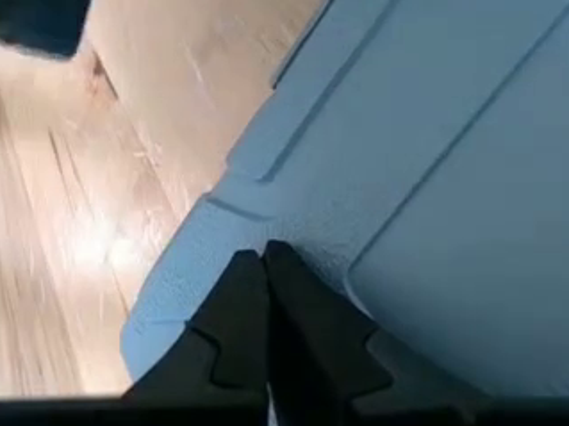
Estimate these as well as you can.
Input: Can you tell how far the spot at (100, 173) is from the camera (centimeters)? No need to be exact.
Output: ~25 cm
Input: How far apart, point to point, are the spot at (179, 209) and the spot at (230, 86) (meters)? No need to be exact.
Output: ~0.05 m
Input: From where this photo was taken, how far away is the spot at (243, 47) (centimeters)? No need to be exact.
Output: ~20 cm
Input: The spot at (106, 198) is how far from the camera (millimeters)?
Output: ~244 mm
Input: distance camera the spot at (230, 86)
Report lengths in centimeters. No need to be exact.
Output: ~20 cm
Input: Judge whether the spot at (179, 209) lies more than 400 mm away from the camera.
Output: No
